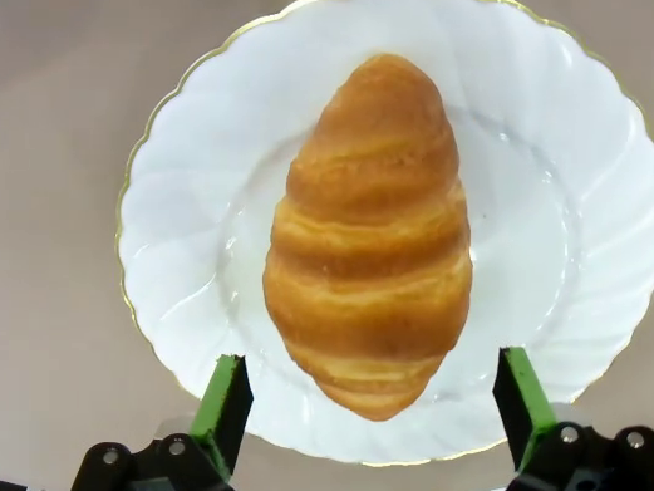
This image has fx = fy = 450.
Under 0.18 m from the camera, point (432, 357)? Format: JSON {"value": true}
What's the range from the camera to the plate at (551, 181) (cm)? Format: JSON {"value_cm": 14.5}
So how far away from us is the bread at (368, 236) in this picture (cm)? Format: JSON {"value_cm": 12.3}
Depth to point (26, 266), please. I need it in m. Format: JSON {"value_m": 0.190}
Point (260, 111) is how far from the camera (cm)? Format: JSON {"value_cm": 13.7}
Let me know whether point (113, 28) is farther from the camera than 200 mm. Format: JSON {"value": false}
